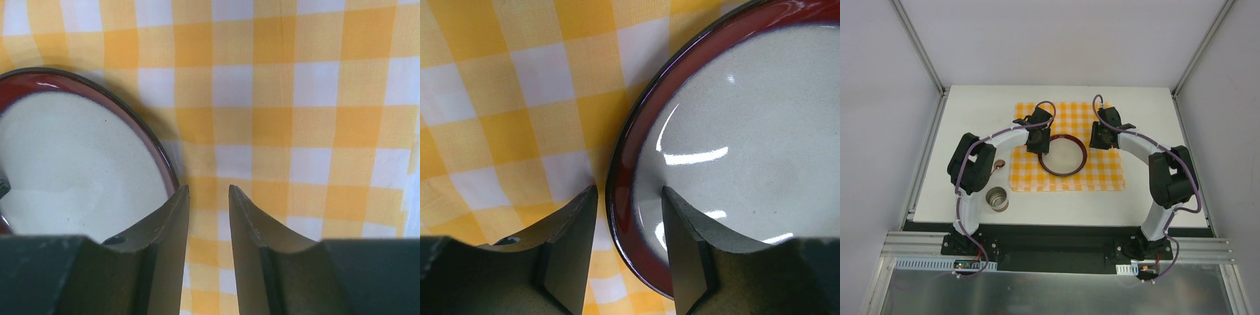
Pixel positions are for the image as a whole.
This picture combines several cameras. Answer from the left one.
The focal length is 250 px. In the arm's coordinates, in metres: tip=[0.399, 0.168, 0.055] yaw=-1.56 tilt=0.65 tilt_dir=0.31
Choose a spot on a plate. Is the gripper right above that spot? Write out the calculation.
Plate: pixel (71, 150)
Spot straight below the gripper: (221, 172)
Error right in the image ≈ -0.122 m
Error up in the image ≈ 0.011 m
Image right, in the arm's axes = (cos(yaw), sin(yaw)) = (cos(-1.56), sin(-1.56)) = (0.011, -1.000)
Image up, in the arm's axes = (-sin(yaw), cos(yaw)) = (1.000, 0.011)
Move = error right × image right + error up × image up = -0.122 × (0.011, -1.000) + 0.011 × (1.000, 0.011) = (0.010, 0.122) m
Target = tip + move = (0.399, 0.168) + (0.010, 0.122) = (0.409, 0.290) m
Length of the move = √(0.010² + 0.122²) = 0.122 m
Lined up (within 0.02 m)? 0.122 ≥ 0.02, so no
